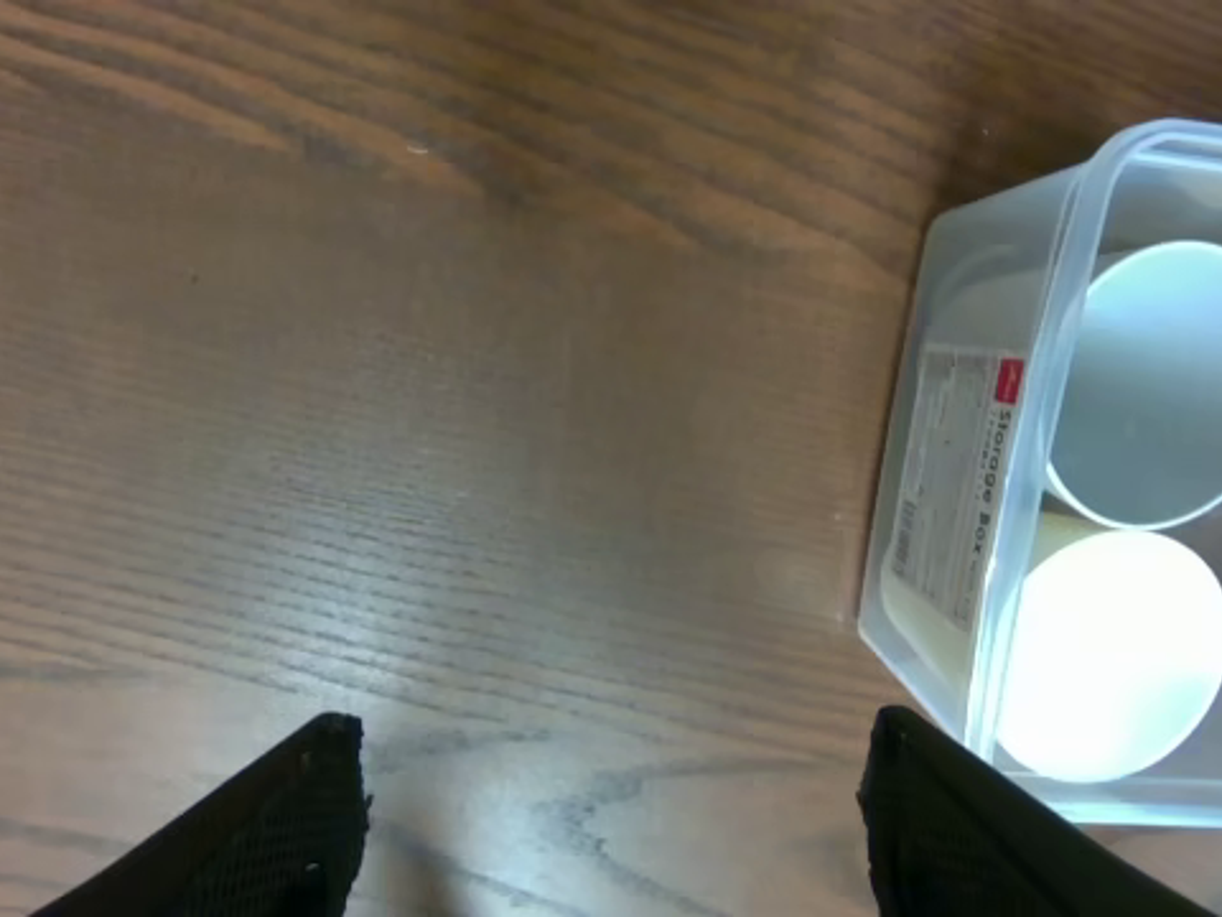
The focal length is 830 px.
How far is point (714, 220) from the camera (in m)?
0.28
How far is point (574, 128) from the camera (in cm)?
27.1
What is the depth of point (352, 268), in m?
0.27
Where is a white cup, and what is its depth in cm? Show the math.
Position in the image: (1118, 650)
Edge pixels: (1094, 781), (1142, 534)
Size in the image = sqrt((1142 - 1094)^2 + (781 - 534)^2) = 252 px
Physical size ≈ 7.2 cm
Distance from the camera = focal length * physical size / size in the image = 830 * 7.2 / 252 = 23.7 cm
